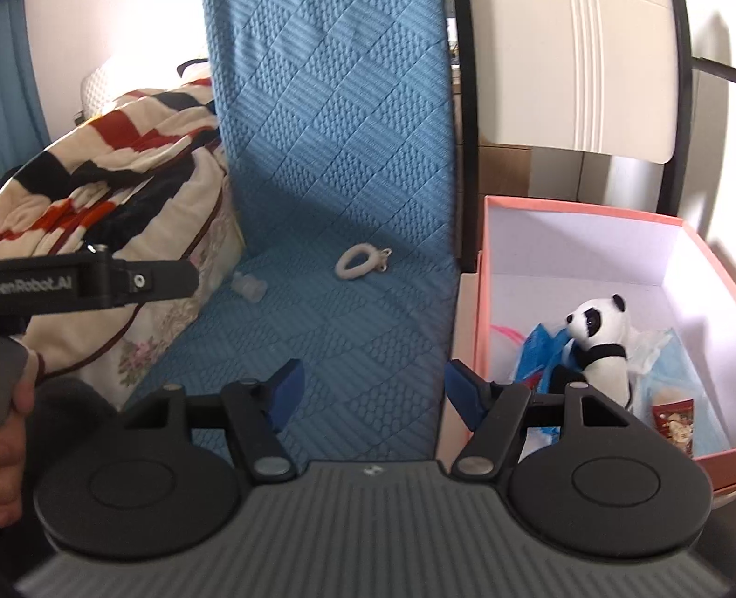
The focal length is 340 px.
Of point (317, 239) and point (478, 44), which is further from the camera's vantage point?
point (317, 239)

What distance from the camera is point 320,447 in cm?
30.7

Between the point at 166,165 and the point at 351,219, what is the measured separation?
1.102 feet

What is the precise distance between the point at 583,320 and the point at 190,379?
17.17 inches

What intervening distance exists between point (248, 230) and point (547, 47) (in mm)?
537

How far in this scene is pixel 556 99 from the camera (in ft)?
1.078

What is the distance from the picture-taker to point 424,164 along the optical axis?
16.70 inches

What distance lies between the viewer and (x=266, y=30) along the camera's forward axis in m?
0.363

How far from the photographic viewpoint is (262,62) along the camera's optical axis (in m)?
0.394

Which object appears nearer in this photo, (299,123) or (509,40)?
(509,40)

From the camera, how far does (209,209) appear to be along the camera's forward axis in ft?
1.590

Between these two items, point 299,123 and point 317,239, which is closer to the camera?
point 299,123

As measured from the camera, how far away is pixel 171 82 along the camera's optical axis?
112.8 centimetres

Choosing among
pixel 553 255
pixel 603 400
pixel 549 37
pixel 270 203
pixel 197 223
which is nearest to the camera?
pixel 603 400

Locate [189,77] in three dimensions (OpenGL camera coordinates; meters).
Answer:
(-0.697, 0.841, -1.001)

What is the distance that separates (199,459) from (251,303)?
0.452 metres

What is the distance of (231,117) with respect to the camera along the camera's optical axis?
17.66 inches

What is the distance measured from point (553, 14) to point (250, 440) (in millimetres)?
486

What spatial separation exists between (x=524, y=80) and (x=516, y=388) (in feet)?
1.322

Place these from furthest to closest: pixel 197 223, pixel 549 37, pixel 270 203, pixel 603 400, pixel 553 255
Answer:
pixel 270 203 > pixel 197 223 > pixel 553 255 > pixel 549 37 > pixel 603 400

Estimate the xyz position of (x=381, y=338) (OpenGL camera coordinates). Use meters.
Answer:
(0.016, -0.047, -0.408)

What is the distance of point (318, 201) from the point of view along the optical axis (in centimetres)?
51.5

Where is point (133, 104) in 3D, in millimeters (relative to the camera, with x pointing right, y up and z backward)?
(-555, 444, -574)
